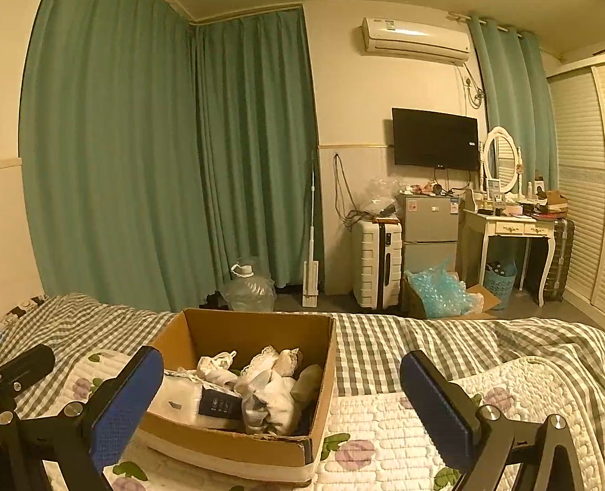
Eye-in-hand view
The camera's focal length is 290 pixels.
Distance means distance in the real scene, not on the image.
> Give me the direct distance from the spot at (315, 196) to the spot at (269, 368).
1.87 metres
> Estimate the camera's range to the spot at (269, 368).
0.34 metres
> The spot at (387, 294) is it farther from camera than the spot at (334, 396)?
yes
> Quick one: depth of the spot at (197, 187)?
2.05 metres
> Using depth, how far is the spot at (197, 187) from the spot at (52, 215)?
1.34 metres
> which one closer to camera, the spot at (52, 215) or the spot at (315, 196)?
the spot at (52, 215)
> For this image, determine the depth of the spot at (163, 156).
1.56 metres
